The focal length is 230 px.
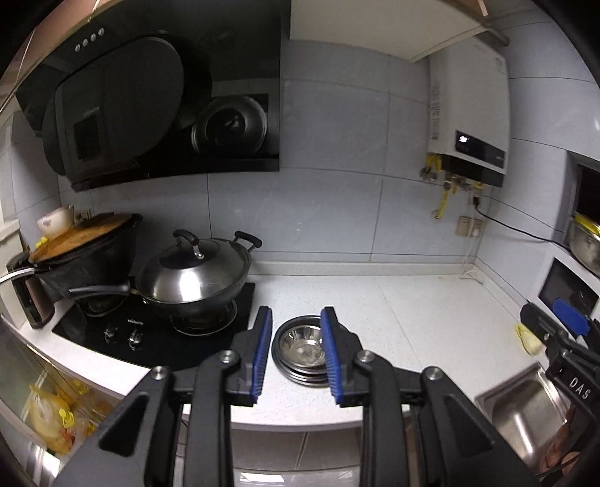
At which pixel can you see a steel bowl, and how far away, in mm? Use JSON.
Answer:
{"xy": [302, 350], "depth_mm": 485}

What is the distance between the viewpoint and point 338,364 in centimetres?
7.8

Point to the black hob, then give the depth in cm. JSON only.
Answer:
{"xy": [157, 337], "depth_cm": 47.8}

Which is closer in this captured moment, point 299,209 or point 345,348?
point 345,348

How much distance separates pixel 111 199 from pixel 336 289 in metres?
0.889

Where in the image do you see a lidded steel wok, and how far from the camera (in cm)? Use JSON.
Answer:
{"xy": [195, 277], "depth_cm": 44.3}

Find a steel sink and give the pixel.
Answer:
(525, 408)

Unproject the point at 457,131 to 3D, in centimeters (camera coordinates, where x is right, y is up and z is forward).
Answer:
(45.8, 34.6, 47.1)

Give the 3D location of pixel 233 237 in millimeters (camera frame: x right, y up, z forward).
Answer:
(-212, 49, 732)

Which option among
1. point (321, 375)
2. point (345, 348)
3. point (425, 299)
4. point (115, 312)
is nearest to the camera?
point (345, 348)

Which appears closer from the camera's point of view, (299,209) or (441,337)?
(441,337)

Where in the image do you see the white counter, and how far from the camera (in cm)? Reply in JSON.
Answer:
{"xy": [394, 311], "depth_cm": 63.0}

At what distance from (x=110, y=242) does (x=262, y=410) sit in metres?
0.502

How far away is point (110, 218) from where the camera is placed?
0.548m

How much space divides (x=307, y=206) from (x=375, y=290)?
1.160 ft

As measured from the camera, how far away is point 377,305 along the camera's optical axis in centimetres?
65.3

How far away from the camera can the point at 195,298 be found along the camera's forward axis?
42.1 centimetres

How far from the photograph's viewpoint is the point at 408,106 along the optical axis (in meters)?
0.562

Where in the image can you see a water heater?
(468, 109)

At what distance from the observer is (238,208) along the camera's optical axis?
691 millimetres

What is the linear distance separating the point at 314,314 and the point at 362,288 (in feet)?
0.701

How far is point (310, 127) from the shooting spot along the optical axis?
59.5 cm

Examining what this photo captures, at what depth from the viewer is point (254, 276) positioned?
782 millimetres
